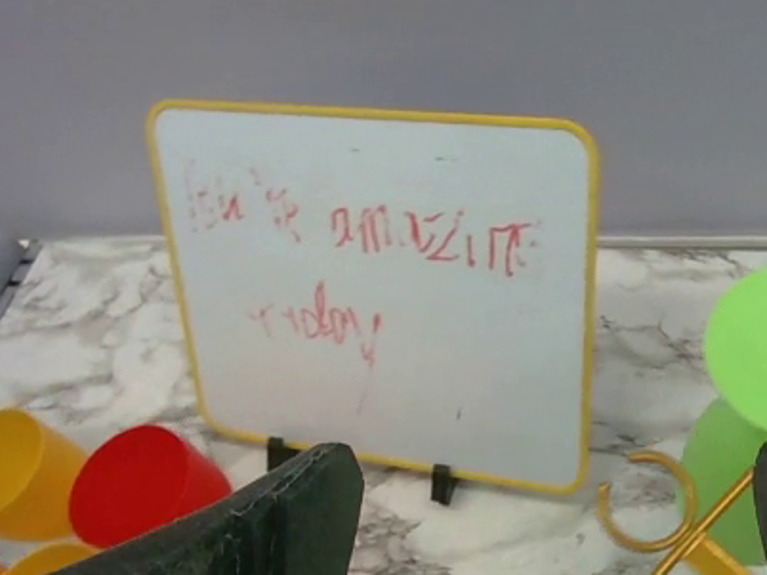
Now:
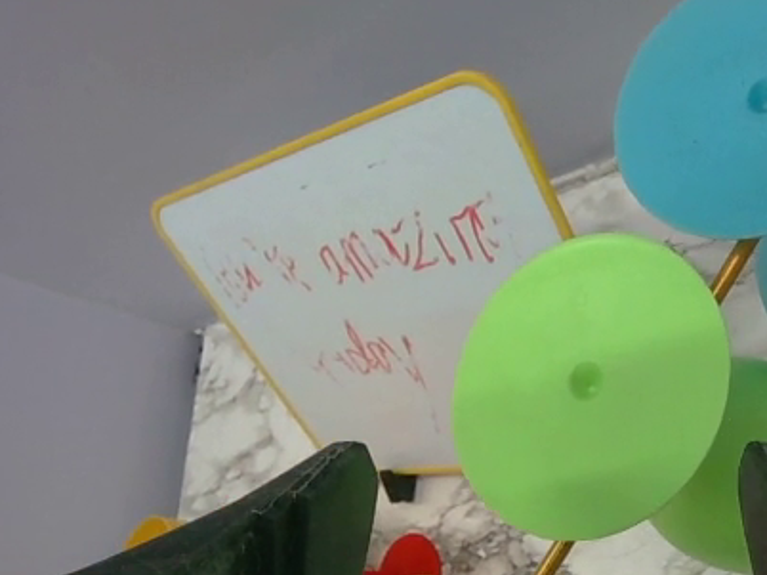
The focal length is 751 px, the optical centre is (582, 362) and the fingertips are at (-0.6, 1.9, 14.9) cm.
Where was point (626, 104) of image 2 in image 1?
out of view
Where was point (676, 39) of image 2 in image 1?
out of view
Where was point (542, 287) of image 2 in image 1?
out of view
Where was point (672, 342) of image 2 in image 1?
out of view
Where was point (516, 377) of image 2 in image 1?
[753, 338]
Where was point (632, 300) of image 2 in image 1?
out of view
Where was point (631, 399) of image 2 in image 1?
out of view
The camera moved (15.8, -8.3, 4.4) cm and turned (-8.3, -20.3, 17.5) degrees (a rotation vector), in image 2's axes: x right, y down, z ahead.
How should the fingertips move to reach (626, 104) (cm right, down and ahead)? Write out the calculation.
In image 1: out of view, so can't triangulate
Estimated depth ≈ 19.0 cm
Right of the camera = (x - centre x) * depth / focal length = (626 - 582) * 19.0 / 751 = 1.1 cm
Down from the camera = (y - centre y) * depth / focal length = (104 - 362) * 19.0 / 751 = -6.5 cm
Offset = (right, down, depth) - fingertips = (1.1, -6.5, 19.0) - (-0.6, 1.9, 14.9) = (1.7, -8.4, 4.1) cm
If I closed now, would that point be between the fingertips? no
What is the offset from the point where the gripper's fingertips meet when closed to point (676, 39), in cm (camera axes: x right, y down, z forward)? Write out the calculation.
In image 1: out of view, so can't triangulate
Estimated depth ≈ 18.7 cm
Right of the camera = (x - centre x) * depth / focal length = (676 - 582) * 18.7 / 751 = 2.3 cm
Down from the camera = (y - centre y) * depth / focal length = (39 - 362) * 18.7 / 751 = -8.0 cm
Offset = (right, down, depth) - fingertips = (2.3, -8.0, 18.7) - (-0.6, 1.9, 14.9) = (2.9, -9.9, 3.8) cm
If I closed now, would that point be between the fingertips? no
